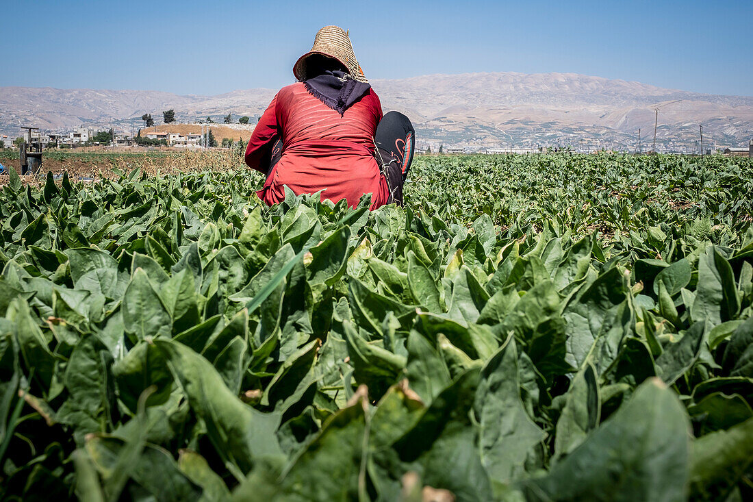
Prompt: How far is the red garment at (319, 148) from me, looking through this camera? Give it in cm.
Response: approximately 269.4 centimetres

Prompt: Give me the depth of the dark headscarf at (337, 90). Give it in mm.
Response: approximately 2755 millimetres

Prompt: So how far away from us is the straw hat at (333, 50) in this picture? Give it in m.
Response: approximately 2.782 metres

